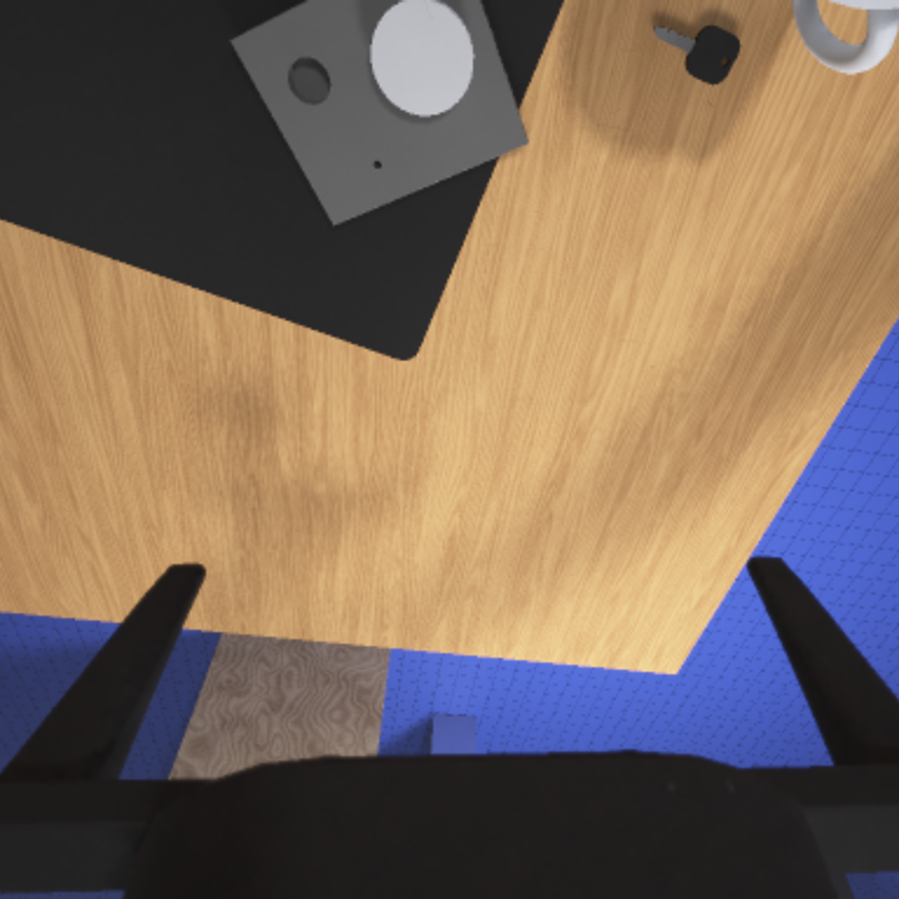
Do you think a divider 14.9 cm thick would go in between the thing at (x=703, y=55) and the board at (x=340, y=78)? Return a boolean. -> false
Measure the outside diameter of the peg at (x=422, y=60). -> ~4.9 cm
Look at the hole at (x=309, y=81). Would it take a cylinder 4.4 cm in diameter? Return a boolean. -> false
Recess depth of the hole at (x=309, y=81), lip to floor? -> ~0.9 cm
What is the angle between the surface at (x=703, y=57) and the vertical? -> ~89 degrees
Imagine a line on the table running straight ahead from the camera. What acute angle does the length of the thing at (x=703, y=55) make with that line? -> ~75 degrees
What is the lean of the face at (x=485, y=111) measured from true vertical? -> ~90 degrees
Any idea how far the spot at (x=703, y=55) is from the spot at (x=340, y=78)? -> ~18.1 cm
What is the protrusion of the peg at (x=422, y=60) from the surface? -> ~0.9 cm
